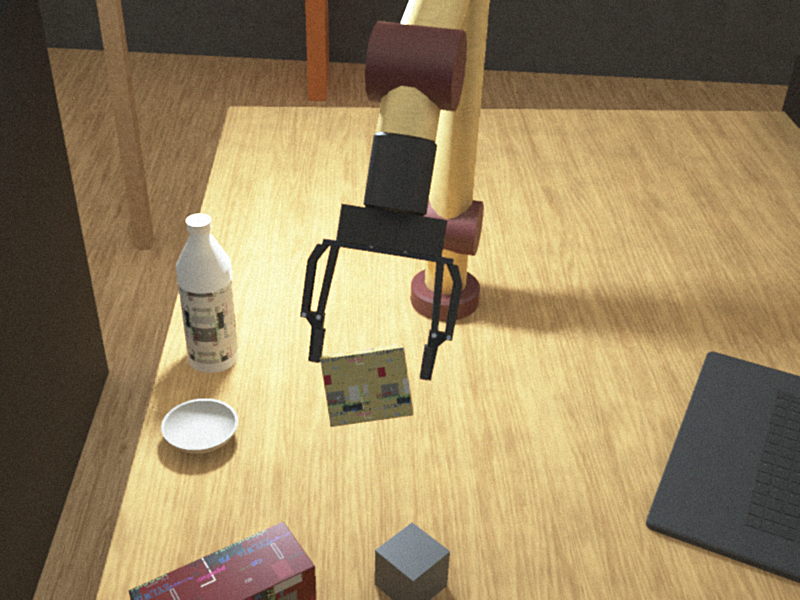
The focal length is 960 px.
> What distance is point [118, 88] from the camera at, in centimeters? Digits only.
260
> distance camera the block at [411, 565]
In centimeters, please. Digits only.
97
> The box at [367, 385] is how far from the camera, in centimeters? Digits only.
96
> What's the camera's distance to point [176, 431], in centimeters? Digits only.
119
> Determine the distance from the block at [411, 565] to the bowl at [199, 425]. In centimeters, please. Digits only.
37
